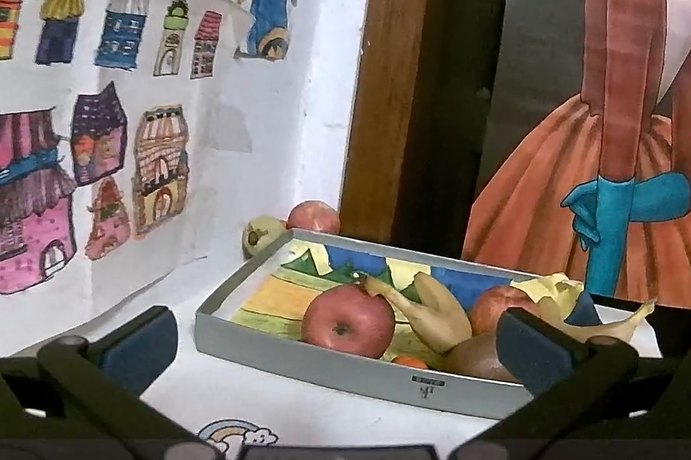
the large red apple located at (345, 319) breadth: 7 cm.
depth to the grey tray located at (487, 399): 33 cm.
